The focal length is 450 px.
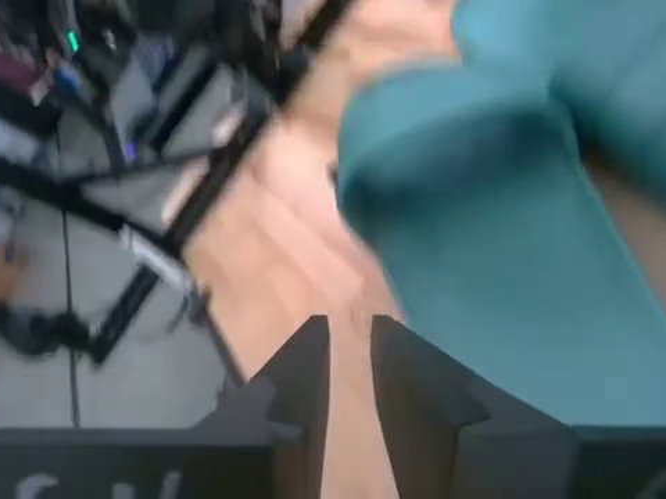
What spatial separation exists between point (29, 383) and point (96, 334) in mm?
3719

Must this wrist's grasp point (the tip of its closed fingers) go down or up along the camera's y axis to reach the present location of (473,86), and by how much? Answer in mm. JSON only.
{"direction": "up", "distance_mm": 97}

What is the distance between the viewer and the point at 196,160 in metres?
0.782

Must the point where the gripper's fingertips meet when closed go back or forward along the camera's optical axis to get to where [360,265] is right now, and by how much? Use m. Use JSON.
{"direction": "forward", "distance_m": 0.405}

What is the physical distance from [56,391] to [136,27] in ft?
12.143

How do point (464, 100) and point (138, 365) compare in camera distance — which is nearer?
point (464, 100)

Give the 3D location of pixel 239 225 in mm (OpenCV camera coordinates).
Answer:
(-153, -39, 727)

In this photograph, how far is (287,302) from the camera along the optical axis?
0.573 meters

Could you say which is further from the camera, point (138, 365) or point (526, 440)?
point (138, 365)

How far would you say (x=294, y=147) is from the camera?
2.323 ft

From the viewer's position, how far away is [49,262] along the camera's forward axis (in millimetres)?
4777

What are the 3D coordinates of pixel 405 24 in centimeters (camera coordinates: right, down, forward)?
(10.3, -32.1, 64.5)

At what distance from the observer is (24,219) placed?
20.103ft

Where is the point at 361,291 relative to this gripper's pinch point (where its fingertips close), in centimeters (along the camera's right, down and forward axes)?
(2.5, 2.7, 38.8)

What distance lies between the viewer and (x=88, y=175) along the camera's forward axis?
2.307ft

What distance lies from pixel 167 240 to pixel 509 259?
715 mm

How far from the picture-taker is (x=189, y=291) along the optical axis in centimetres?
74.2

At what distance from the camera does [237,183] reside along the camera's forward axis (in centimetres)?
78.7

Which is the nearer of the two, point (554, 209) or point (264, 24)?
point (554, 209)

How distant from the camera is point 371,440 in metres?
0.418

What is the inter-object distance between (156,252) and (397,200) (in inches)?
24.65

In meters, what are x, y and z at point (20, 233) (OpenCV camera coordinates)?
(-4.273, -0.218, 5.919)

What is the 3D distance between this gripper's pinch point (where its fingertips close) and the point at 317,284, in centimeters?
44.2

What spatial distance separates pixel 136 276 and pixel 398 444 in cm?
87.6

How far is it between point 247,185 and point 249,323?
26.2 cm

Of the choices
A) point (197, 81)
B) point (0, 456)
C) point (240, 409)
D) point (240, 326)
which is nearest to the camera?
point (0, 456)

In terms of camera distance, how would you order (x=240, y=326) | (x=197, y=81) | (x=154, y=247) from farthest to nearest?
(x=197, y=81)
(x=154, y=247)
(x=240, y=326)
